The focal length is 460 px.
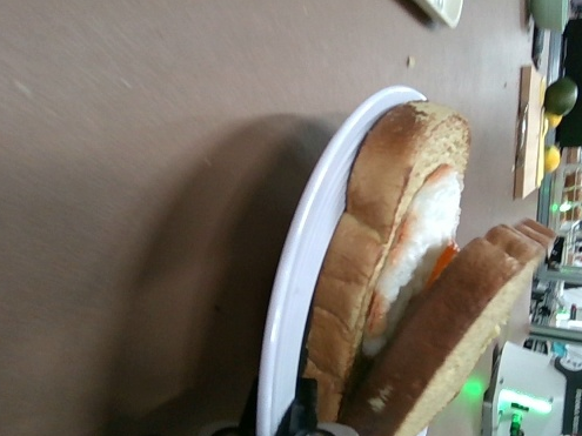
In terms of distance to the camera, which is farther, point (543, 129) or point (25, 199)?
point (543, 129)

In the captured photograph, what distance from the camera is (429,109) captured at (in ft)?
0.574

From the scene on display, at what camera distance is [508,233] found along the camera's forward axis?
178 mm

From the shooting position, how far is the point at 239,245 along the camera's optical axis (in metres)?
0.165

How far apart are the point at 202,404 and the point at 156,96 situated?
100 millimetres

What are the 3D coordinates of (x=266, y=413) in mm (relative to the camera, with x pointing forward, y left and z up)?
(120, 7, -53)

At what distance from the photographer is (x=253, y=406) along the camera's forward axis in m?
0.133

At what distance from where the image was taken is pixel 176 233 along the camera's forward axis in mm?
140

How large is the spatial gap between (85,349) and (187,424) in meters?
0.049

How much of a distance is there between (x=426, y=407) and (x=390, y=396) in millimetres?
24

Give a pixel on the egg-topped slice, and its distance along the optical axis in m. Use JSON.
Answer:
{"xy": [386, 221], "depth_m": 0.154}

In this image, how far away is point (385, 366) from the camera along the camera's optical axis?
15.9 cm

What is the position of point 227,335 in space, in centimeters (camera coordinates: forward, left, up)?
(16.1, 2.3, -4.2)

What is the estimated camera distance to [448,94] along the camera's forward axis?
1.299 ft

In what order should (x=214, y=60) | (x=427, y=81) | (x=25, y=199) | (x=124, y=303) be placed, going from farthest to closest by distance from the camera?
(x=427, y=81) > (x=214, y=60) > (x=124, y=303) > (x=25, y=199)

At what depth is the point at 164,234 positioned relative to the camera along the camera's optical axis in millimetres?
136

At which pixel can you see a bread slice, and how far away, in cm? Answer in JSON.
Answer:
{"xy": [450, 337], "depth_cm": 15.6}

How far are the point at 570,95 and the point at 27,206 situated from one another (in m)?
1.140

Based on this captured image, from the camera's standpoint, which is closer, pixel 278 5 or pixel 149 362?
pixel 149 362
